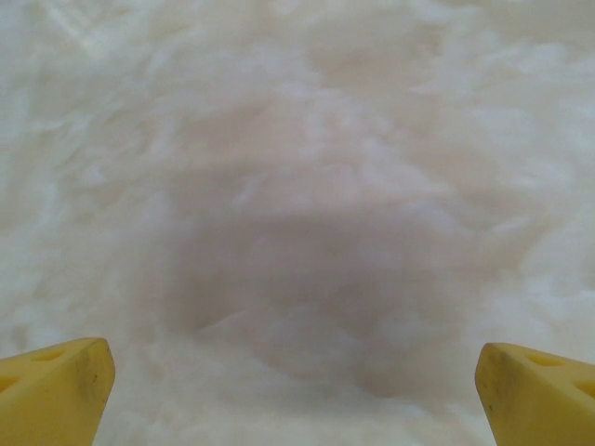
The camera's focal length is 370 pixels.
(1) what depth is the spot at (103,99) at
In centimeters, please. Reply in plain English.
Solution: The camera is 21.8 cm from the spot at (103,99).
(2) What's the camera depth reading for the spot at (469,427)? In centimeters, please. Reply in plain English.
Solution: The camera is 13.4 cm from the spot at (469,427).
(3) Depth to the spot at (434,314), please. In centimeters, please. Reply in plain English.
Solution: Its depth is about 14.8 cm.
